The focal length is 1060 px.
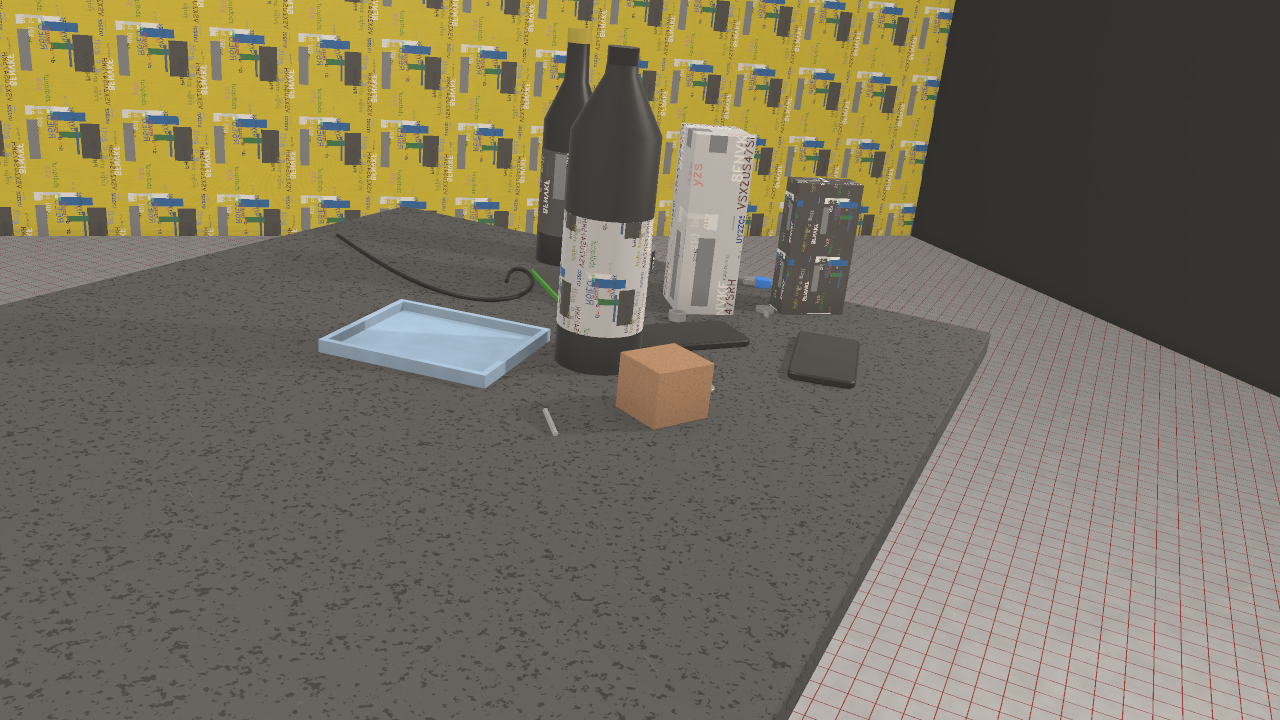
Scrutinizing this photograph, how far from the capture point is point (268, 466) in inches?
31.81

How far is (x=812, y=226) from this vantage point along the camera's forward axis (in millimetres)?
1270

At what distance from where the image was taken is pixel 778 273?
4.285 feet

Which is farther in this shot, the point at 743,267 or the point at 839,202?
the point at 743,267

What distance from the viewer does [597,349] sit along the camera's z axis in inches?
41.01

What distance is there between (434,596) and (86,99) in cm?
393.3

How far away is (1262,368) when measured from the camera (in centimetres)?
370.1

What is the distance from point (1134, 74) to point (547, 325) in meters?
3.760

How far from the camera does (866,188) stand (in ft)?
17.413

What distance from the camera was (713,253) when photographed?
124.4cm

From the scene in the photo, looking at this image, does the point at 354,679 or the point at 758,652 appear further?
the point at 758,652

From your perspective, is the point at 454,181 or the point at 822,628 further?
the point at 454,181

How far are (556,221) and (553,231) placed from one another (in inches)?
0.56

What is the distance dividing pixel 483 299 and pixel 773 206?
4.059 meters

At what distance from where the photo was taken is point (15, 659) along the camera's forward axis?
1.885 ft

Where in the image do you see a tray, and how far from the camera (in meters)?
(437, 342), 1.086 meters

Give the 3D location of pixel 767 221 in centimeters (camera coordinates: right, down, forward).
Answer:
(62.0, -67.4, 516.7)

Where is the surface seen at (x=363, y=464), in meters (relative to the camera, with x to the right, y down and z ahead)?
(-0.215, 0.081, 0.826)
